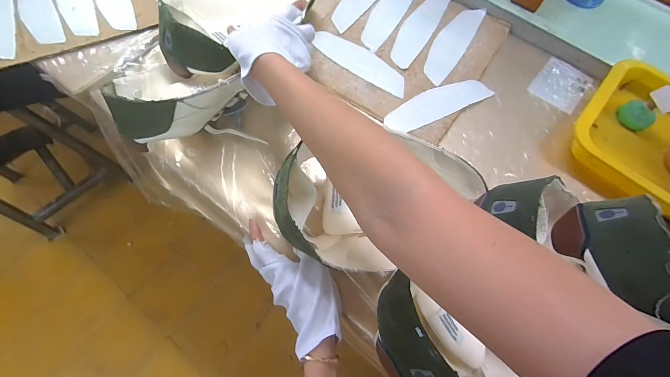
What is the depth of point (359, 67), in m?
0.487
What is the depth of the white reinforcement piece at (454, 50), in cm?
51.1
